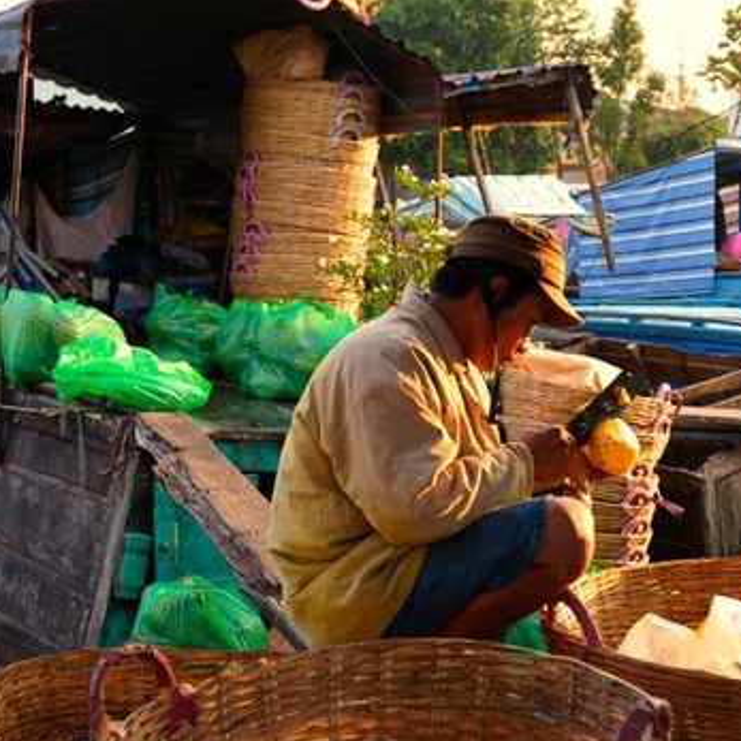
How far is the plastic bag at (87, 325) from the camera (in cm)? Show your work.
Endpoints: (51, 332), (124, 332)
True size ≈ 35.8 cm
Size in the image = 124 − 51 = 73 px
Focal length ≈ 1230 px
Depth = focal length × true size ÷ size in the image = 1230 × 35.8 ÷ 73 = 603.2 cm
